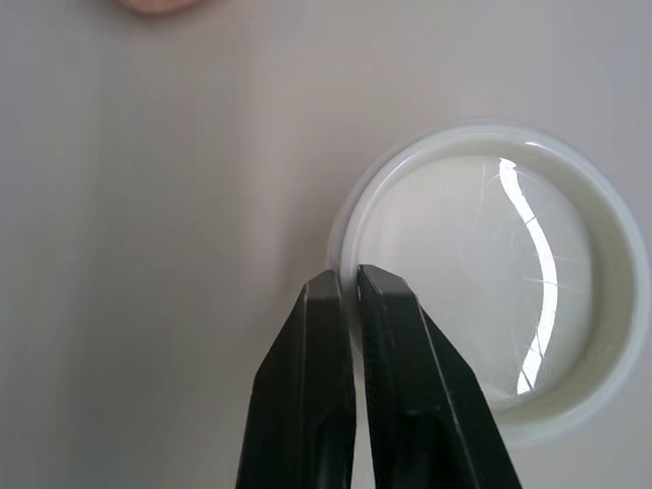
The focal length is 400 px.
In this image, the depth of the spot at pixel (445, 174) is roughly 4 in.
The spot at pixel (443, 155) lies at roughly 4 in from the camera.
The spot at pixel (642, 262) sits 4 in from the camera.
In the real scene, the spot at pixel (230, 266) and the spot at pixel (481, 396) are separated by 4 in, point to point.
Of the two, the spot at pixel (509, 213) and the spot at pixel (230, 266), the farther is the spot at pixel (230, 266).
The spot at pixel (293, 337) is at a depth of 3 in.
